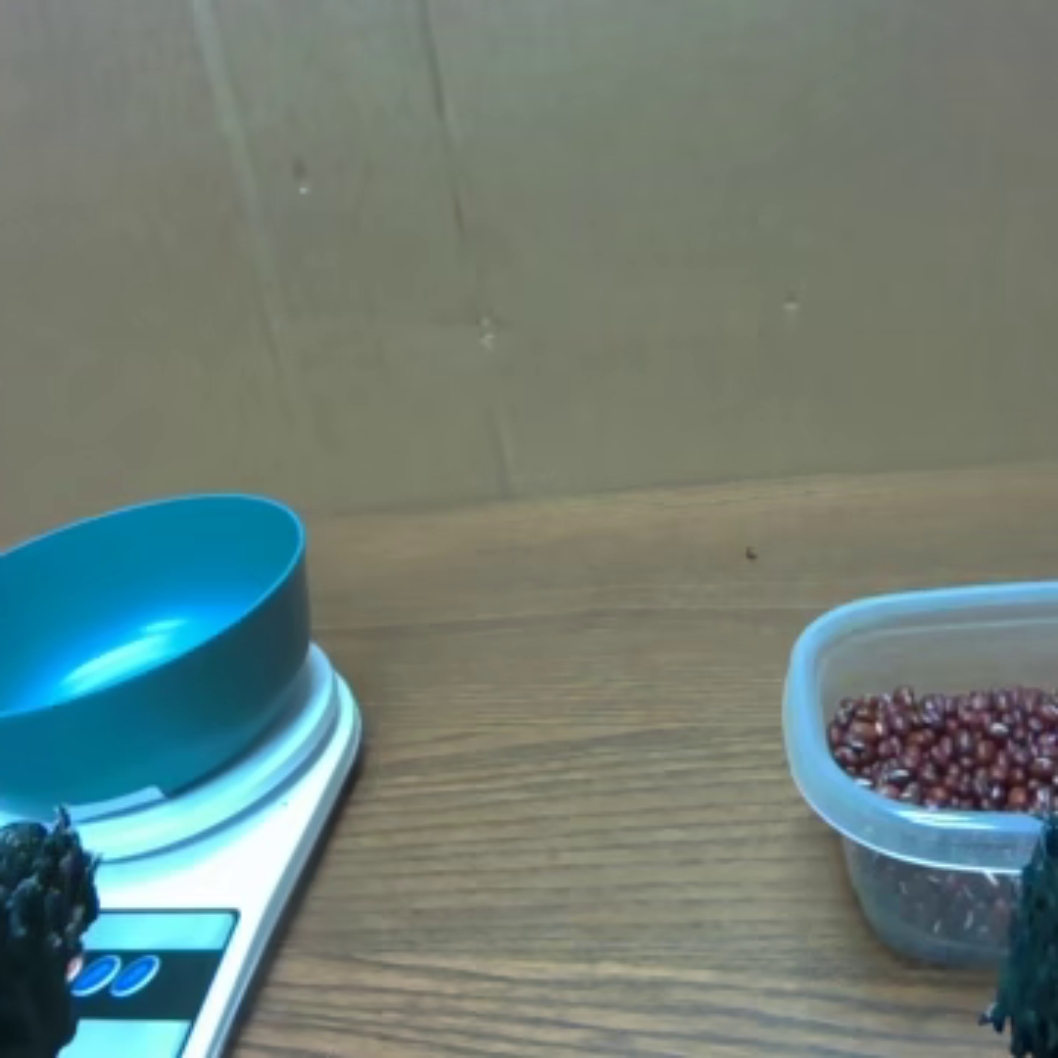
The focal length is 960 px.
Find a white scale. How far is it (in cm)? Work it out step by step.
Location: (201, 850)
Edge pixels: (88, 805), (290, 899)
Span in pixels = sqrt((290 - 88)^2 + (899 - 805)^2) = 223 px
Real span ≈ 8.0 cm
Depth = focal length * real span / span in pixels = 960 * 8.0 / 223 = 34.4 cm
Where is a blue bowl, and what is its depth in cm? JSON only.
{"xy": [104, 721], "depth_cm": 31.2}
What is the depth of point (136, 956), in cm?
31.1
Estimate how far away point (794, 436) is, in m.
0.60
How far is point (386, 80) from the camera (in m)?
0.56
